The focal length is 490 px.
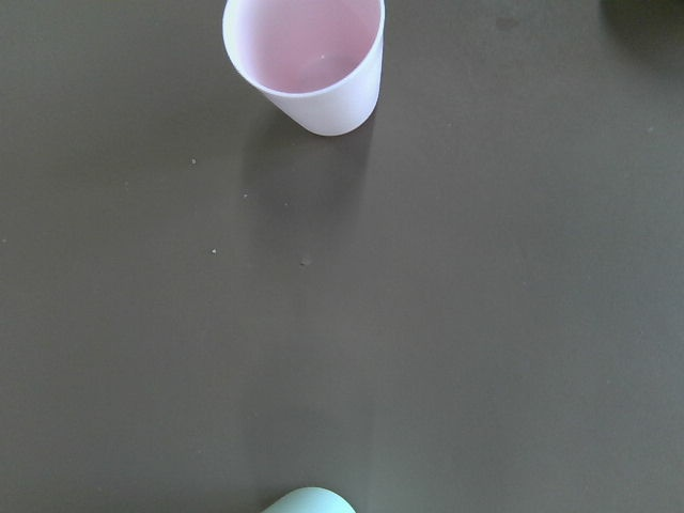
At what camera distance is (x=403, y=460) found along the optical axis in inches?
10.95

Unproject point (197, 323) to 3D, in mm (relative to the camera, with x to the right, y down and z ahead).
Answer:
(-91, 43, 307)

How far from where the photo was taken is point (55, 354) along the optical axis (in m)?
0.321

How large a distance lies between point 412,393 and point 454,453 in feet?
0.129

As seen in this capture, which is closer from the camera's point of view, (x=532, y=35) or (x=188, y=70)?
(x=532, y=35)

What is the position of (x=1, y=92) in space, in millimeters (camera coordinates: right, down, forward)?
(-244, -116, 351)

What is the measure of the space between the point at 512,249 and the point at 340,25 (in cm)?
16.1

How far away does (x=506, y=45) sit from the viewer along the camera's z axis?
0.294 m

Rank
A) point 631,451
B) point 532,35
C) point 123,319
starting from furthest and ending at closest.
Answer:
point 123,319
point 532,35
point 631,451

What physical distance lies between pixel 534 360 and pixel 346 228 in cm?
13.0

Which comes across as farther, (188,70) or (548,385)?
(188,70)

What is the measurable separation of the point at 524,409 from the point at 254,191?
0.202 meters

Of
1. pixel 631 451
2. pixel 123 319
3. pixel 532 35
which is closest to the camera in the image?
pixel 631 451

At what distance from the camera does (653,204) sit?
271 mm

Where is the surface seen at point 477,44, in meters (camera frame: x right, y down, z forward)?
(0.080, -0.127, 0.297)

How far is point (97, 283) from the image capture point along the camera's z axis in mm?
322

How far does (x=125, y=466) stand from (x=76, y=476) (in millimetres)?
35

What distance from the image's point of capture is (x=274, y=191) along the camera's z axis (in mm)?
308

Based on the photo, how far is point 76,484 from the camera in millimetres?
309

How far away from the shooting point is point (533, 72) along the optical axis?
0.950ft

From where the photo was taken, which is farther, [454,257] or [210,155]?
[210,155]

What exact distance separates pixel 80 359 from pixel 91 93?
179mm

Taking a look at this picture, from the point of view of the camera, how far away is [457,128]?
0.962 feet
